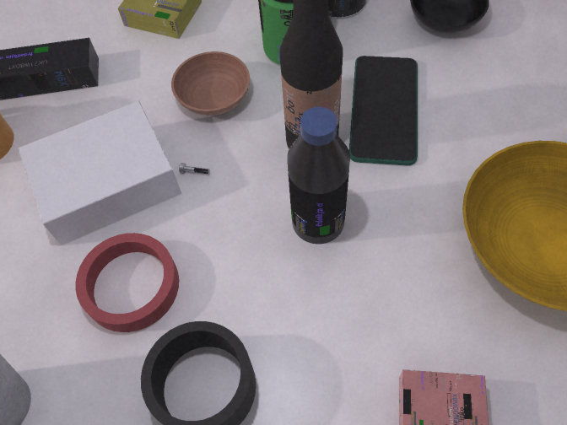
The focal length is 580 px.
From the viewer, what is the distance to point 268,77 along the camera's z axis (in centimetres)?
71.8

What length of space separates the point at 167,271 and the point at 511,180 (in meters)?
0.37

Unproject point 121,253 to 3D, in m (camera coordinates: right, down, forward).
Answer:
(-0.168, 0.042, 0.603)

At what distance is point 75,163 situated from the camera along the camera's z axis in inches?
23.94

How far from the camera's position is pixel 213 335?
0.52 metres

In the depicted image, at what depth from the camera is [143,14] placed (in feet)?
2.44

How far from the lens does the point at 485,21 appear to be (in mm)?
748

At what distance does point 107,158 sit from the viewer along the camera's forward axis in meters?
0.61

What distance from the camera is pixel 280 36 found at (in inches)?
26.68

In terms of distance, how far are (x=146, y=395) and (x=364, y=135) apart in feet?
1.18

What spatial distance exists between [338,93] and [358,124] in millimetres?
92

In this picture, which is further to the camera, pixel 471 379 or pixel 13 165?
pixel 13 165

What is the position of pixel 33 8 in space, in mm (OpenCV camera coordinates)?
(-343, -281, 802)

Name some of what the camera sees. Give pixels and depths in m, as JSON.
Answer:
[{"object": "box", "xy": [33, 68], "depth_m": 0.695}, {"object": "bowl", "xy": [210, 83], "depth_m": 0.713}]

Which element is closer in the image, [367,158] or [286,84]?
[286,84]

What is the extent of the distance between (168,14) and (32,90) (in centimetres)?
19.2

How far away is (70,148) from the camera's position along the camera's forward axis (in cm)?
61.8
